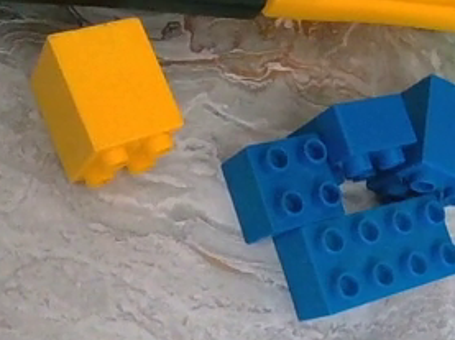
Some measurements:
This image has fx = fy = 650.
> Hooking the yellow brick located at (105, 97) and towing it leftward across the picture would take it which way, away from the centre or toward the centre?
away from the centre
> Does the yellow brick located at (105, 97) come before or after the image centre in a left-to-right scan?
before
